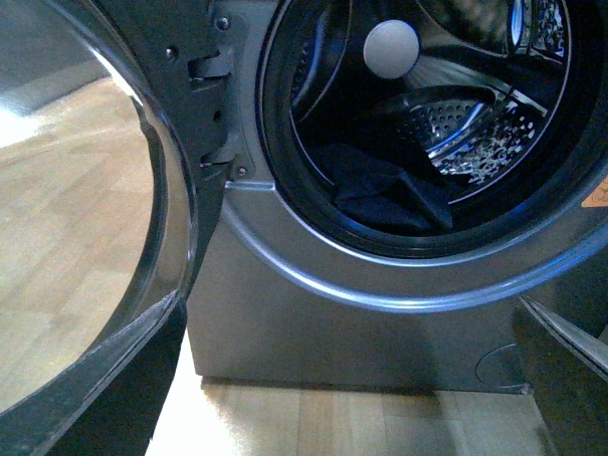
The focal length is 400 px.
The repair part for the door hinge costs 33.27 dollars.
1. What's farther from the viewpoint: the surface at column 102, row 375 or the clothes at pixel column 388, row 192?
The clothes at pixel column 388, row 192
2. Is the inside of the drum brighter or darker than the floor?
Darker than the floor
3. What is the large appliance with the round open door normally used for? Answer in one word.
Laundry
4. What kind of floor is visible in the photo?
It is a light wooden floor.
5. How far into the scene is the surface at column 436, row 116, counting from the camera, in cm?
Roughly 82.7 centimeters
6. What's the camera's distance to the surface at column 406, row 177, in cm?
Roughly 47.6 centimeters
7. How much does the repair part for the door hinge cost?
33.27 dollars
